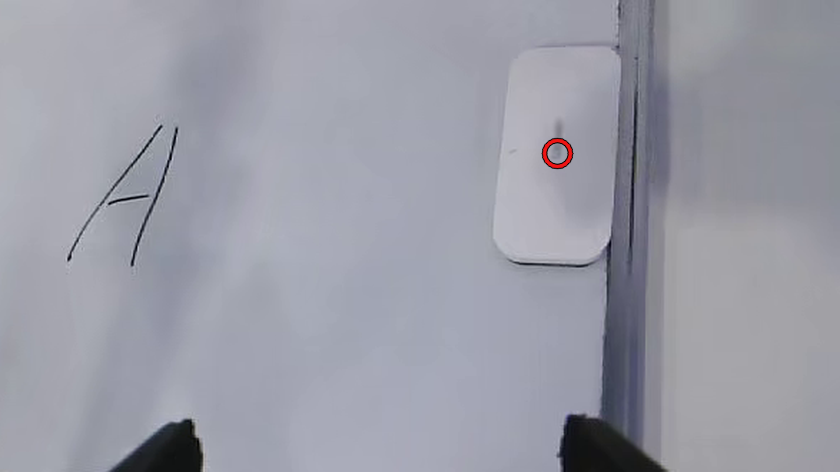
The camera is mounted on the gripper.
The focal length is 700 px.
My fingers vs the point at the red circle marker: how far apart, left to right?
right by 10.2 centimetres
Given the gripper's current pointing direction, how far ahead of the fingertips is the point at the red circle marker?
roughly 28.0 centimetres
